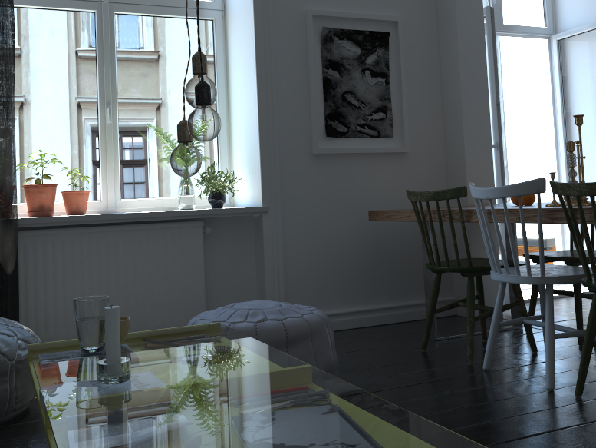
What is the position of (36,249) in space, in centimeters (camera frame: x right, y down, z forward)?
(-135, 13, 347)

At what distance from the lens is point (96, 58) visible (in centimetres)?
403

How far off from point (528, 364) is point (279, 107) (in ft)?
6.40

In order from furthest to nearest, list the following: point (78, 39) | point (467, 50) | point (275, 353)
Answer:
point (275, 353) > point (467, 50) > point (78, 39)

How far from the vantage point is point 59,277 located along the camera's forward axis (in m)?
3.53

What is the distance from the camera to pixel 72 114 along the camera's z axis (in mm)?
3975

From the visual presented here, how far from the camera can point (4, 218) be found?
3238 millimetres

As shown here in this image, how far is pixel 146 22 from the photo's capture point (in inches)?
163

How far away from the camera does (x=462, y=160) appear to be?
4.36 m

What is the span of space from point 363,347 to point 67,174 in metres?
1.88

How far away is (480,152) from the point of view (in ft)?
14.4

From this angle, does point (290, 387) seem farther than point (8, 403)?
Yes

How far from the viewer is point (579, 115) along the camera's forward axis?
3037mm

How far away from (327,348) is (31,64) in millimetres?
2523

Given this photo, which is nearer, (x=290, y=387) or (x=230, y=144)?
(x=230, y=144)

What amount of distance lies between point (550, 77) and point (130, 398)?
237 inches

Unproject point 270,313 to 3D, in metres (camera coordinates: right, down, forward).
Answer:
(-0.11, 0.34, 2.61)

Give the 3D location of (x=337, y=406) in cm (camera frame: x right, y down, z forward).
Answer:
(44, 208, 799)

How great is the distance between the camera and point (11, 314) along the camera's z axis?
3256 millimetres

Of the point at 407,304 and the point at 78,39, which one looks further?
the point at 407,304

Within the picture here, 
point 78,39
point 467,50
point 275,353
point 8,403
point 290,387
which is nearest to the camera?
point 8,403

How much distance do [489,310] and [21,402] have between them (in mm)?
2150

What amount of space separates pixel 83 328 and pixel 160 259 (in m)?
1.89
